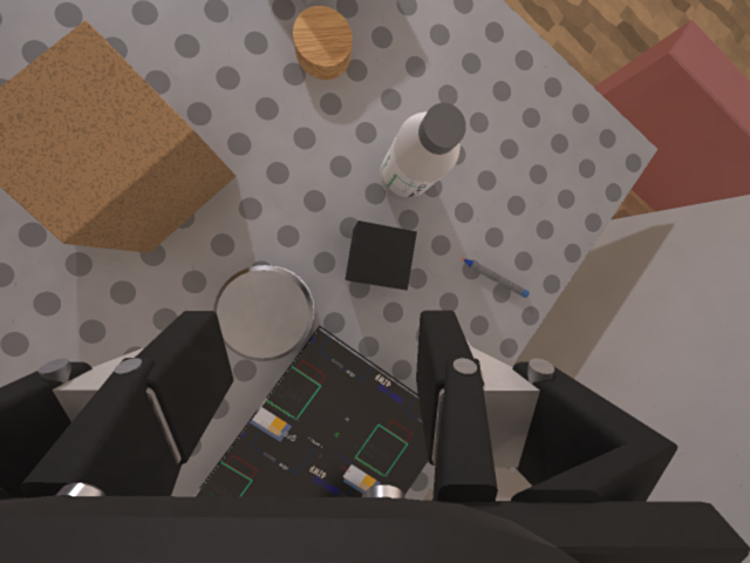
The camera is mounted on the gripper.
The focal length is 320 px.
| lateral gap from the jaws to the pen | 0.14 meters right |
| forward distance from the gripper tips along the gripper's axis to the box at <101, 149> | 0.14 meters |
| gripper translation to the bottle | 0.05 meters right, then 0.04 meters up, then 0.17 meters forward |
| required lateral move for the can at <264, 312> | left |
| L/R offset from the jaws to the block at <381, 255> | 0.02 meters right |
| TCP vertical move in camera frame for the book | down |
| tool-frame planar end effector move to the box at <101, 149> | 0.16 meters left, then 0.05 meters up |
| TCP correction for the spot at pixel <108, 190> | 0.15 meters left, then 0.02 meters up |
